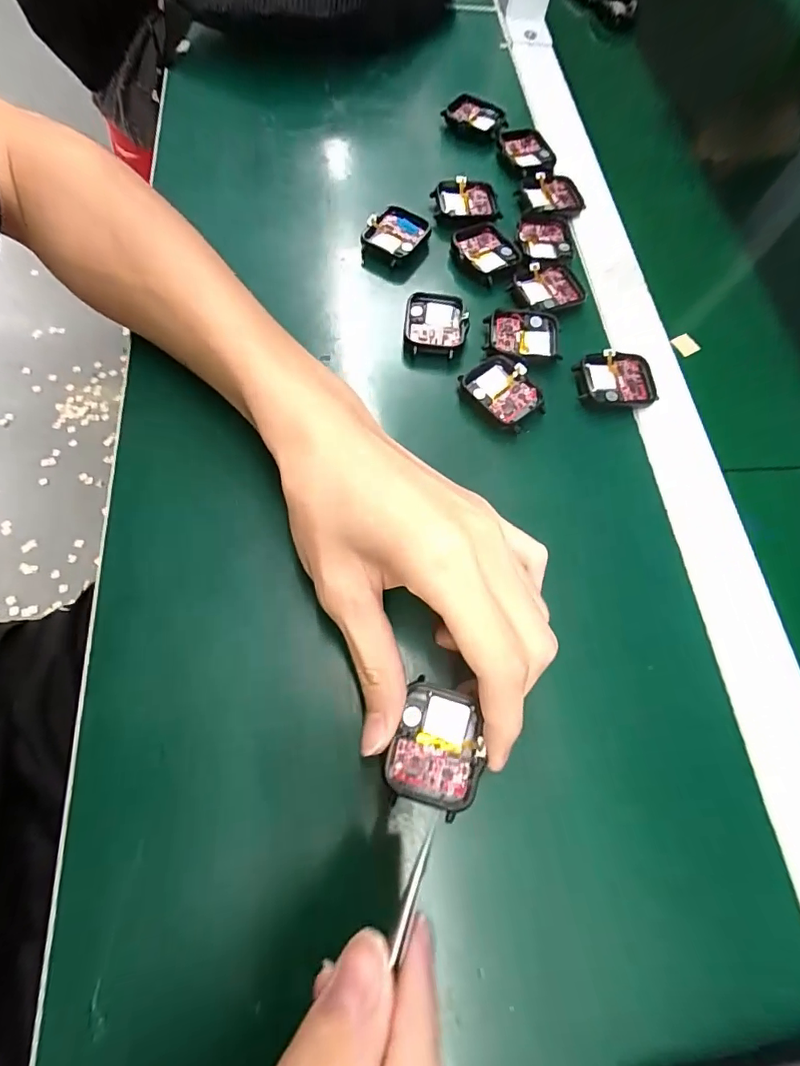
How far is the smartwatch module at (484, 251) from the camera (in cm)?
32.3
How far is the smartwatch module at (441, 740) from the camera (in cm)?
19.0
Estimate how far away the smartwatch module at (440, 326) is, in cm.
29.5
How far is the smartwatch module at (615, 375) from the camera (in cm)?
28.9
